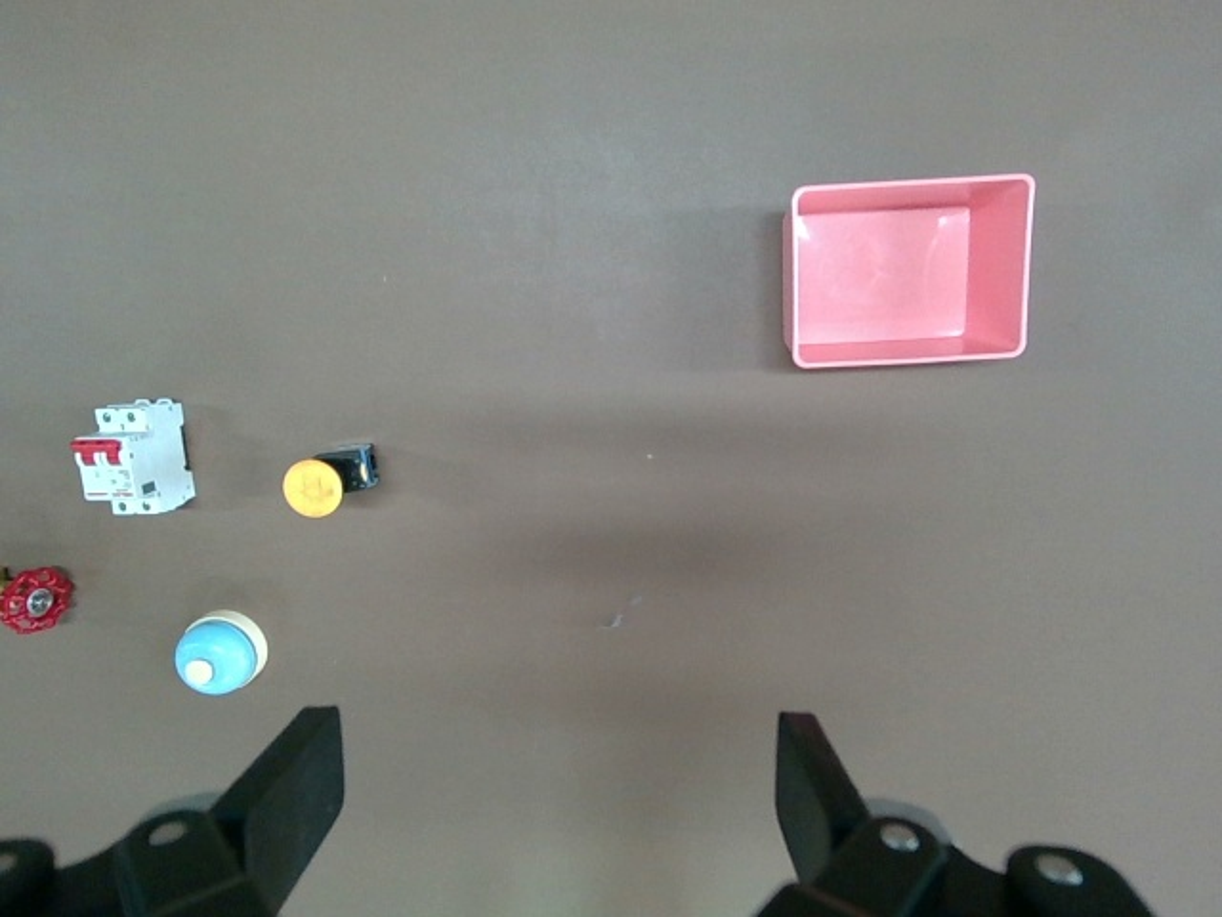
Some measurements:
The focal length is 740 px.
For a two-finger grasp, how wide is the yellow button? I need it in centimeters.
4.0 centimetres
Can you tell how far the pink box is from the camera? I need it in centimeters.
51.5 centimetres
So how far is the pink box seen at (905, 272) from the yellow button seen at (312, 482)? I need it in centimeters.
43.0 centimetres
